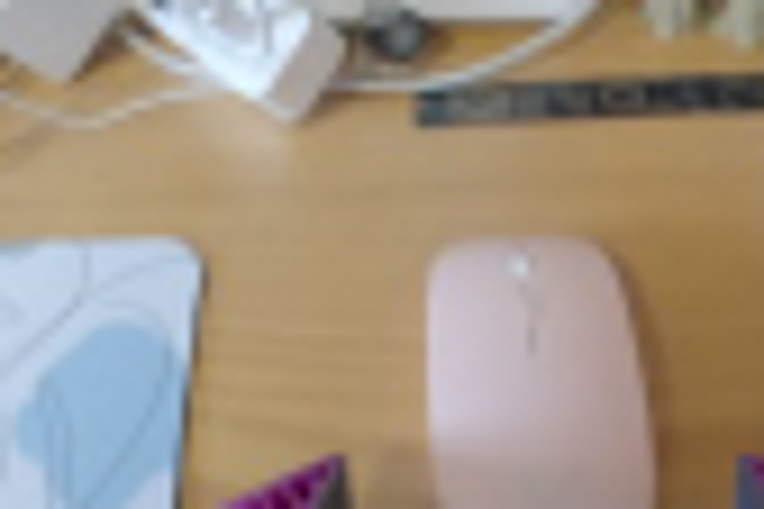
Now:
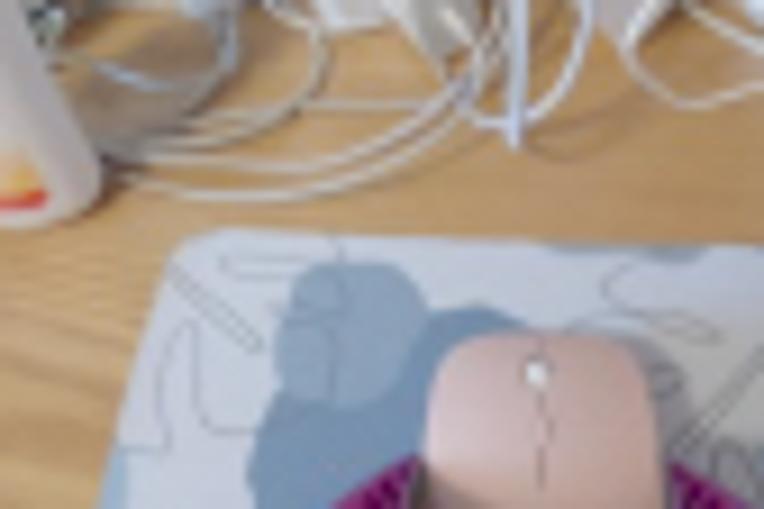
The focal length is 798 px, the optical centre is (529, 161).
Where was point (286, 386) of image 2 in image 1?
out of view
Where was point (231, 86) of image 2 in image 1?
out of view
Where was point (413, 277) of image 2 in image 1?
out of view
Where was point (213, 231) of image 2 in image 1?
out of view
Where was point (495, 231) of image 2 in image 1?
out of view
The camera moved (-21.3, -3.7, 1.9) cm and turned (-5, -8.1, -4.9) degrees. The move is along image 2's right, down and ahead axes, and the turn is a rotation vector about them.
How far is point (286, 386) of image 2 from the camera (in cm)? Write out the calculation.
Same point in image 1: out of view, so can't triangulate
Depth by eye ≈ 23.9 cm
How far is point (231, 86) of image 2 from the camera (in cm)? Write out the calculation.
Same point in image 1: out of view, so can't triangulate
Depth by eye ≈ 33.4 cm
